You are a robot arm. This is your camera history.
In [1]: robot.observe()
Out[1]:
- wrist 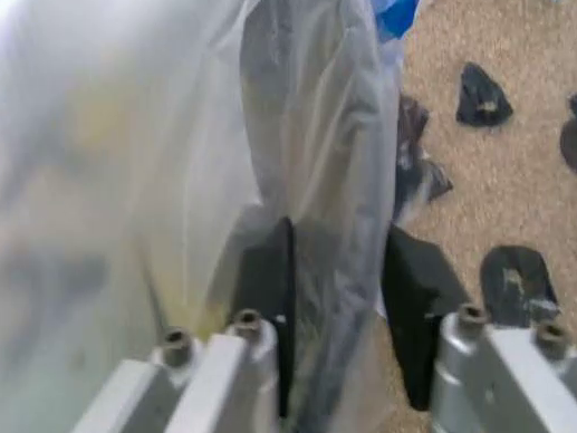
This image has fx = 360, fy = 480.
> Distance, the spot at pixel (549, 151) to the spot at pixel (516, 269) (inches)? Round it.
4 inches
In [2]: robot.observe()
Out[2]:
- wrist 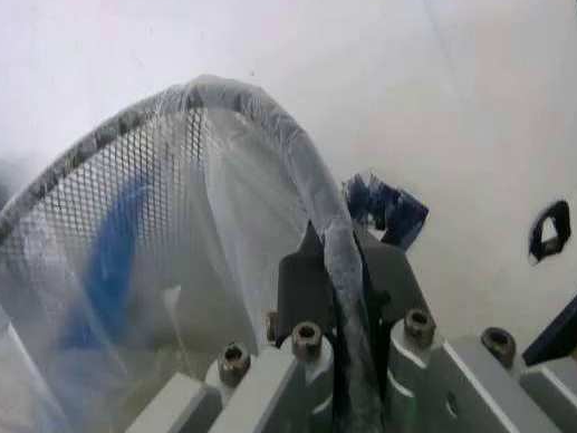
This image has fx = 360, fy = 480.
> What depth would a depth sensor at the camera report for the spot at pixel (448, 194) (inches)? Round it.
15 inches
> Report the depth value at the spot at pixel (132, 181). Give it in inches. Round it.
7 inches
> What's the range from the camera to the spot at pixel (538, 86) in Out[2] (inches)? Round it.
15 inches
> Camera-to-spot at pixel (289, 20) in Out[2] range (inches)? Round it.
13 inches
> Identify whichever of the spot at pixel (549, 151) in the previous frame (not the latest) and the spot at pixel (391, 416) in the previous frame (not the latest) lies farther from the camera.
the spot at pixel (549, 151) in the previous frame (not the latest)
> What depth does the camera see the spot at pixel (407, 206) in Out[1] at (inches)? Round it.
14 inches
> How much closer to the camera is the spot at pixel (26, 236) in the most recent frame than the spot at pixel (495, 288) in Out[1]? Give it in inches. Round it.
5 inches
